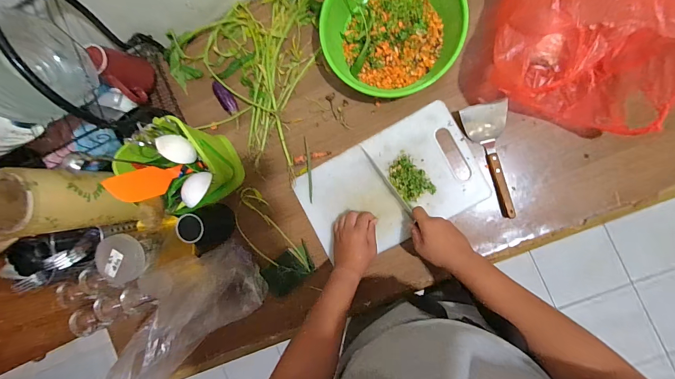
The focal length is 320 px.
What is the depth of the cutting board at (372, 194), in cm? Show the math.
Opposite edges: (312, 228), (469, 147)
True size ~ 37.4 cm
Apparent size = sqrt((469 - 312)**2 + (228 - 147)**2) = 177 px
Depth = focal length * true size / apparent size = 320 * 37.4 / 177 = 67.6 cm
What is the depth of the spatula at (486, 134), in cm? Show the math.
Opposite edges: (496, 101), (505, 217)
True size ~ 23.0 cm
Apparent size = sqrt((505 - 496)**2 + (217 - 101)**2) = 116 px
Depth = focal length * true size / apparent size = 320 * 23.0 / 116 = 63.4 cm
